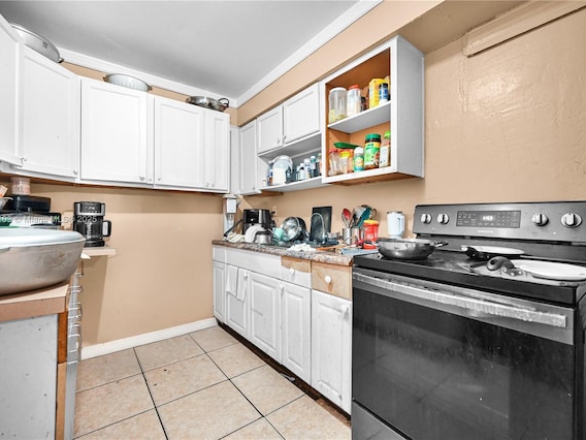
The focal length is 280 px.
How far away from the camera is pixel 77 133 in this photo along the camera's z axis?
80.1 inches

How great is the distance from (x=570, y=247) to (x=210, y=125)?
2658mm

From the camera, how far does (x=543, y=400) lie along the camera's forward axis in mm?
740

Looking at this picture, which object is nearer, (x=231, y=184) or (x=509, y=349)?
(x=509, y=349)

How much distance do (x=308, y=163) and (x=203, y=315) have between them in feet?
6.29

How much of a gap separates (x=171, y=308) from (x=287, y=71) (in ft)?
7.94

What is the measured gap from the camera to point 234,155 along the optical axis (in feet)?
9.72

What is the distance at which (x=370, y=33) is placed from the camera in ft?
5.30

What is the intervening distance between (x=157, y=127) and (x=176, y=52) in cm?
62

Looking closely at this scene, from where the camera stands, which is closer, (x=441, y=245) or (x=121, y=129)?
(x=441, y=245)

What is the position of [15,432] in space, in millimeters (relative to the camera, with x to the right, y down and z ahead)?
(-635, 486, 640)

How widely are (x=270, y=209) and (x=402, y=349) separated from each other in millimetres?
2156

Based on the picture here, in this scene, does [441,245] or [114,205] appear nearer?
[441,245]

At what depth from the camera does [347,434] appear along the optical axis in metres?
1.44

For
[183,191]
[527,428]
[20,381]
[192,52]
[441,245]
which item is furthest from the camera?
[183,191]

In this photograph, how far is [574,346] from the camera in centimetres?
69

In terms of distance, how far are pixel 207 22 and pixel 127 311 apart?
2.42m

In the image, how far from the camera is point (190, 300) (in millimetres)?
2819

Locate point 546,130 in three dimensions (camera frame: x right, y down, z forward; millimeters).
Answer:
(1158, -408, 1253)

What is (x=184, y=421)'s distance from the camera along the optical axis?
1551 millimetres

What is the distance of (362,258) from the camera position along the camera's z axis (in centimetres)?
123

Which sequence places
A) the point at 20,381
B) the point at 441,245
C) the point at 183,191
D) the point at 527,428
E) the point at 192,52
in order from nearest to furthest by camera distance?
the point at 20,381 < the point at 527,428 < the point at 441,245 < the point at 192,52 < the point at 183,191

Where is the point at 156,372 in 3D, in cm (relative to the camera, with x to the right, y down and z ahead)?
(-101, 112, 205)
